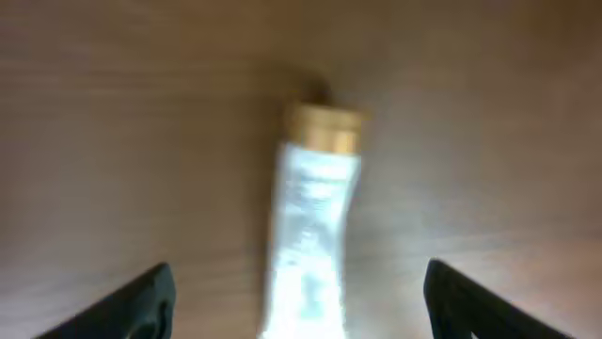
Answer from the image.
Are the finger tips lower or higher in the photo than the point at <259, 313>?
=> Higher
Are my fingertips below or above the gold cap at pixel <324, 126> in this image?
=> Below
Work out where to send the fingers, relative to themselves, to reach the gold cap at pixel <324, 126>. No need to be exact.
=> Right: 14 mm, up: 17 mm and forward: 99 mm
